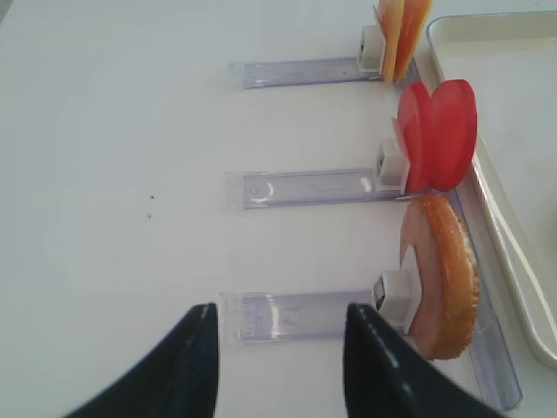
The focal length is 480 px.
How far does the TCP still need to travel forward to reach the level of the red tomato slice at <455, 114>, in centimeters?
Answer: 23.5
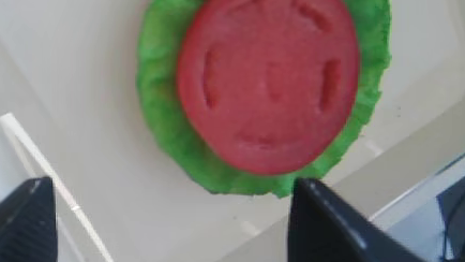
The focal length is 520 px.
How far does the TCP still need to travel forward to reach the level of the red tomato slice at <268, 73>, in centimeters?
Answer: 8.5
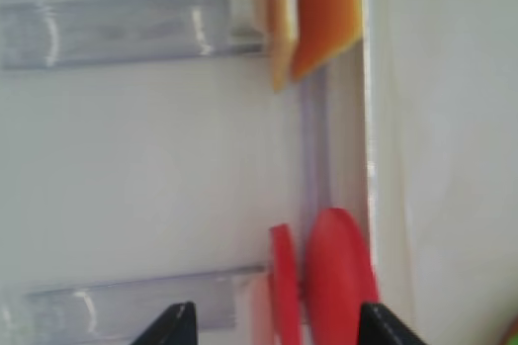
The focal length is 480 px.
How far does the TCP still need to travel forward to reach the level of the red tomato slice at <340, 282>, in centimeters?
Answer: 7.6
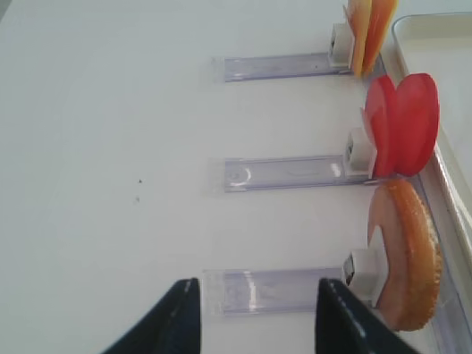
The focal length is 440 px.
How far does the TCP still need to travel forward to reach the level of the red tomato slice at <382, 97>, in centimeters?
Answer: 23.7
